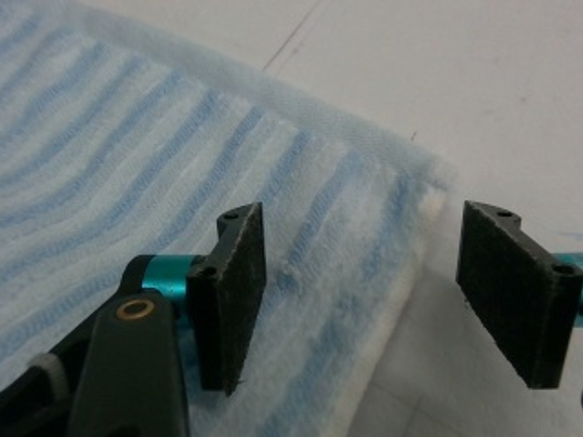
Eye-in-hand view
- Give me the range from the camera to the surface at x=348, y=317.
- around 10.4 cm
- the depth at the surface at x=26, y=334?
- around 11.2 cm
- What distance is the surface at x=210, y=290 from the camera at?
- around 6.6 cm
